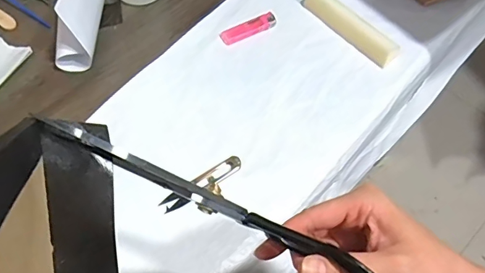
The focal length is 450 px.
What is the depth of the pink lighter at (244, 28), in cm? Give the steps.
Edges: (221, 40), (275, 17)
True size ≈ 8.0 cm
Size in pixels = sqrt((275 - 221)^2 + (40 - 17)^2) = 59 px
Depth = focal length * true size / size in pixels = 450 * 8.0 / 59 = 61.0 cm
